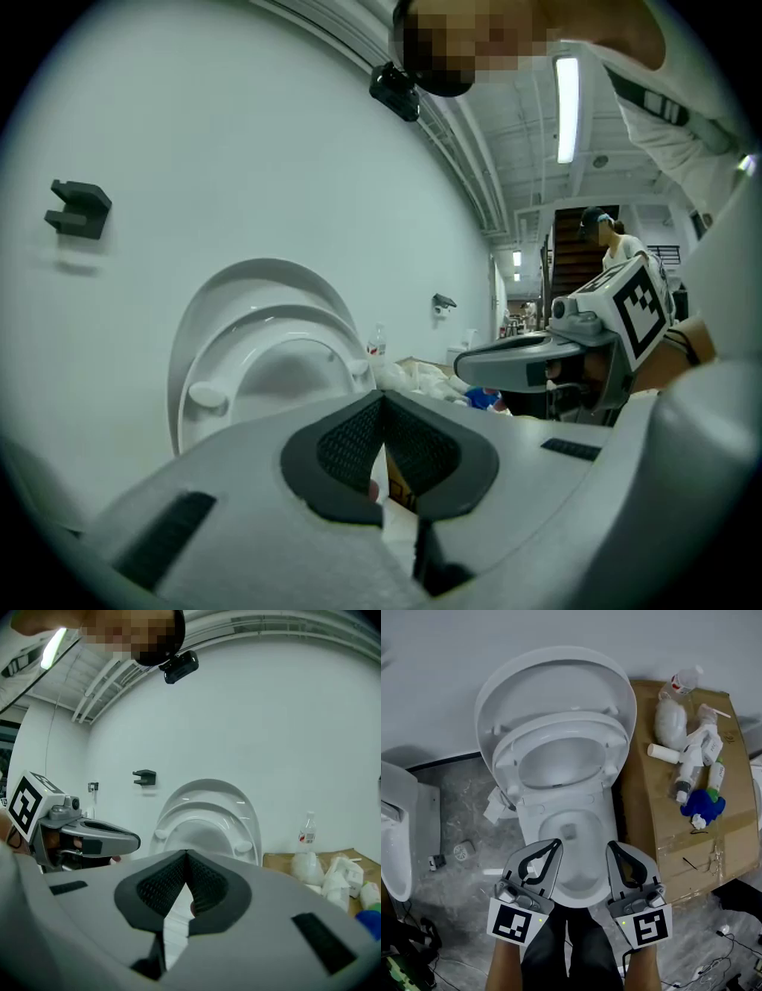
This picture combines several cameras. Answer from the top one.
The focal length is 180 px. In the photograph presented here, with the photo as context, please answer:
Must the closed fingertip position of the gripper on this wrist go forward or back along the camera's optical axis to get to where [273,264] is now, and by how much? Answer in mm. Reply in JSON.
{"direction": "forward", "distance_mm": 171}

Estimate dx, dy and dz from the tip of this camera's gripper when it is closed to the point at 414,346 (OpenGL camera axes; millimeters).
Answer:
(195, -218, -946)

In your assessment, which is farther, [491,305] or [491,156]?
[491,305]

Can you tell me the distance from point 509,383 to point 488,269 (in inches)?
158.64

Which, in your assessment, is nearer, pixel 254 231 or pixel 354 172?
pixel 254 231

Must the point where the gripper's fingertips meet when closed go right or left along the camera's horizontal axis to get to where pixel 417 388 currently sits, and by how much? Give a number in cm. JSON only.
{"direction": "right", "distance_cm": 10.3}

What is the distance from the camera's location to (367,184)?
79.1 centimetres

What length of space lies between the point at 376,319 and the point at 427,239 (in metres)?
0.782

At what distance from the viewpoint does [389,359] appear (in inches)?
34.74

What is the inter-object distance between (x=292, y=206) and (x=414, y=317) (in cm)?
83.4

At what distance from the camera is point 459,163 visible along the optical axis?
5.583 ft

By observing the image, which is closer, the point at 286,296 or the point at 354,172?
the point at 286,296

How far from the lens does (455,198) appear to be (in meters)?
1.892

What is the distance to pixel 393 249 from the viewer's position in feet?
3.043

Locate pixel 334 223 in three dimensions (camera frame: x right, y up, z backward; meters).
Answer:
(-0.177, 0.299, -0.651)

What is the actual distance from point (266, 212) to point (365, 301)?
1.600ft

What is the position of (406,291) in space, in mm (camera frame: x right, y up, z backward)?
(150, 62, -1007)

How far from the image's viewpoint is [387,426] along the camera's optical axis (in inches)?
3.70

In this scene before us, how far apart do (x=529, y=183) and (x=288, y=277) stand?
11.233 ft

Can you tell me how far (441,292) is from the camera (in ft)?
4.574

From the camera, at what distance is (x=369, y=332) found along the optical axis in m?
0.763

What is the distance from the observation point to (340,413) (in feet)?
0.252

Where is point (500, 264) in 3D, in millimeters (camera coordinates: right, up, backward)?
(2963, 954, -3961)

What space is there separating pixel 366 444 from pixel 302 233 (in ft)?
2.032

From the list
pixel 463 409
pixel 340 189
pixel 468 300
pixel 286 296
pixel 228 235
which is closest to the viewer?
pixel 463 409

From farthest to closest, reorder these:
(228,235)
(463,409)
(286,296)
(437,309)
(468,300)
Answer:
(468,300)
(437,309)
(228,235)
(286,296)
(463,409)

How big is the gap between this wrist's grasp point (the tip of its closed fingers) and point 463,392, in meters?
0.500
